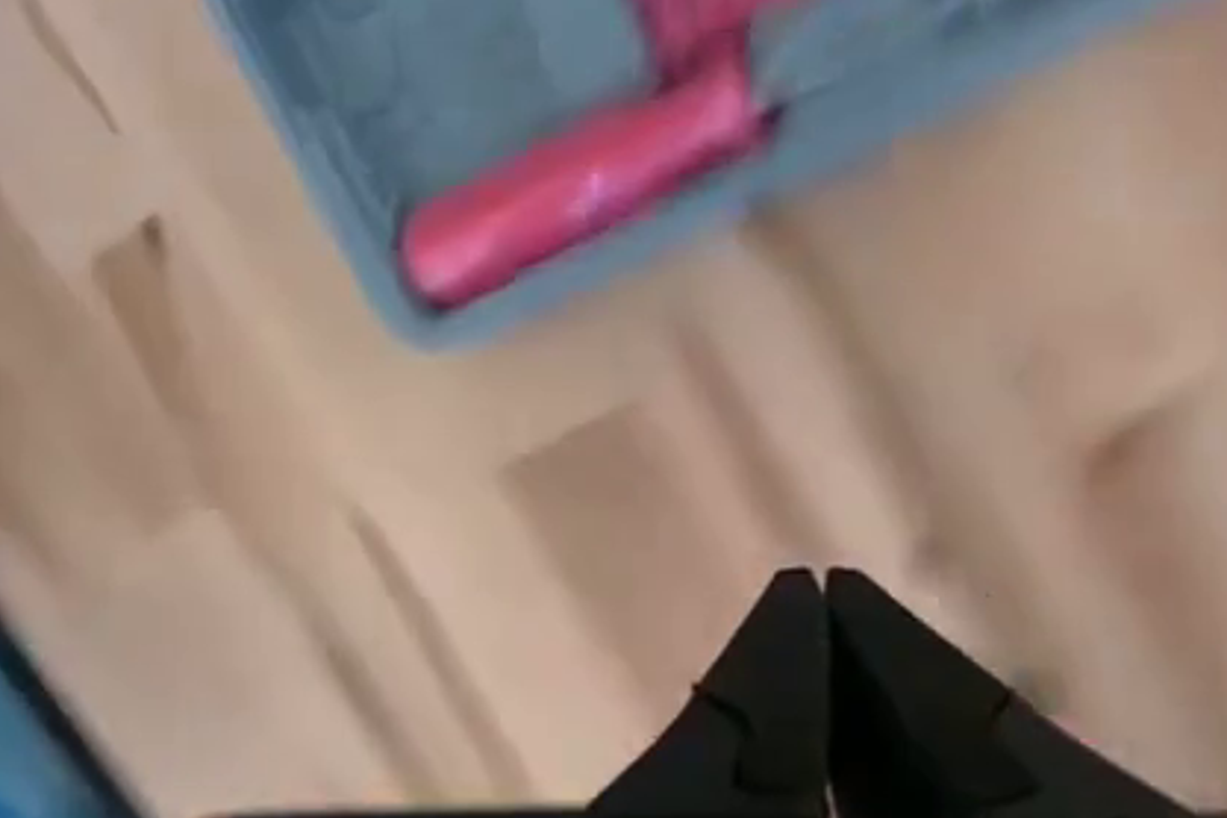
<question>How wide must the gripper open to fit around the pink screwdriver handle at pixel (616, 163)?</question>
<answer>I'd say 23 mm.</answer>
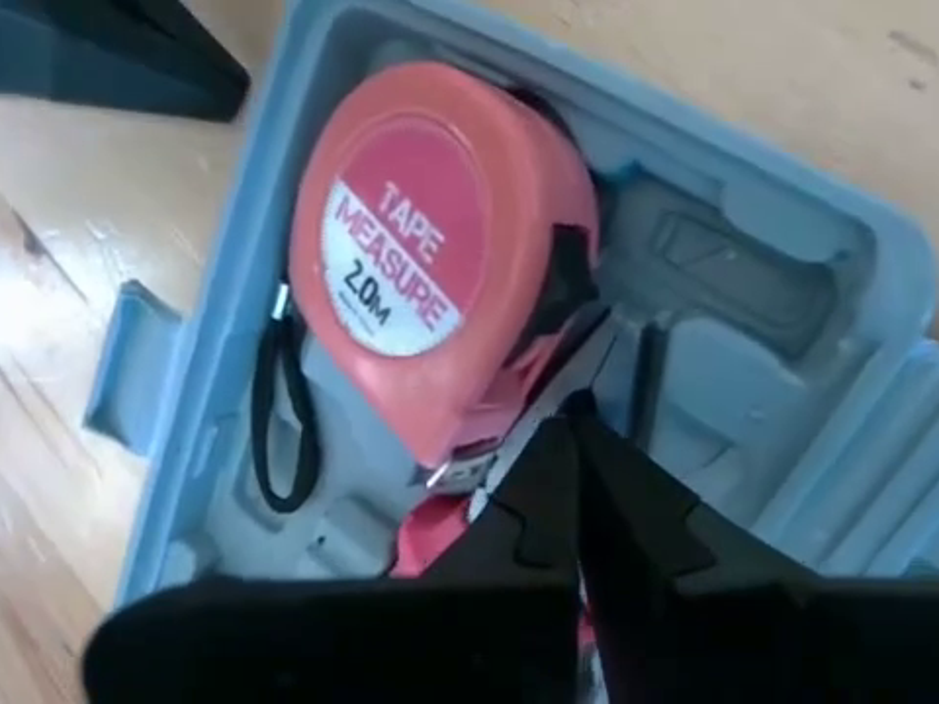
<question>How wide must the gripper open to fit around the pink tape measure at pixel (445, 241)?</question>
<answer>I'd say 55 mm.</answer>
